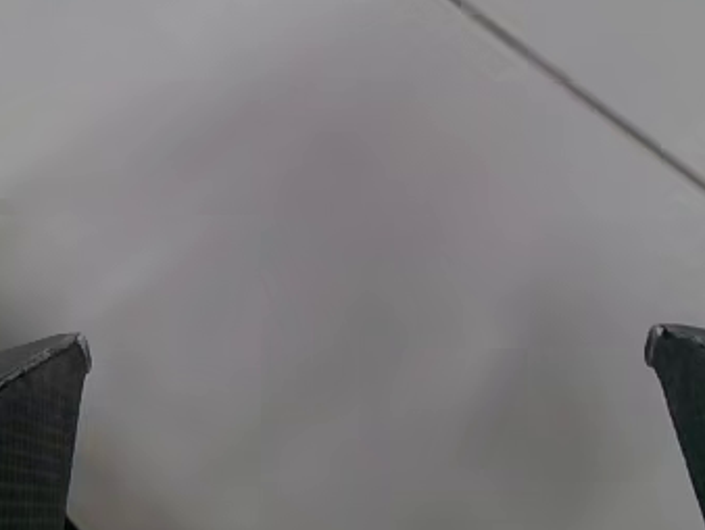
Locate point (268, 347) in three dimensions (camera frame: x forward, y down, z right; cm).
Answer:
(15.4, 1.6, -1.6)

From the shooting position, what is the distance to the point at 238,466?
142mm

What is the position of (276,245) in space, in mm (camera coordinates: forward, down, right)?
(164, -4, -15)

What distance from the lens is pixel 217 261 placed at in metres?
0.161

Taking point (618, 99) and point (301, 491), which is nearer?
point (301, 491)

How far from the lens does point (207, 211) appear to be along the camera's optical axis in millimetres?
165

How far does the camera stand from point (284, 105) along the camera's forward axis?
18.1 cm

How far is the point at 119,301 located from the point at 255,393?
3.1cm

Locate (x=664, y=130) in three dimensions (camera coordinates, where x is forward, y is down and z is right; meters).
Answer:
(0.193, -0.029, 0.069)

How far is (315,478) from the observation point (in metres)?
0.143

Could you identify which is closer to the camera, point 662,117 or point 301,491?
point 301,491

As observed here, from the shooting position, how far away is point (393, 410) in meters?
0.150

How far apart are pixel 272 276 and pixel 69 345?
0.069 m

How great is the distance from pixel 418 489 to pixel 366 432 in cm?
1.3

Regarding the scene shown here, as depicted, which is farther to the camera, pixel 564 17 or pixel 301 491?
pixel 564 17

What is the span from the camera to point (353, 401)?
0.493 ft

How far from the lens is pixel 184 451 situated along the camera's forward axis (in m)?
0.142

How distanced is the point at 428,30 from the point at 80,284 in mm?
100

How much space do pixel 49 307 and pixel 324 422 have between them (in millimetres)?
56

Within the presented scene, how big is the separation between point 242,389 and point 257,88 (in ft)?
0.228

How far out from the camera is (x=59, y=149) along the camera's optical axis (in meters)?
0.167
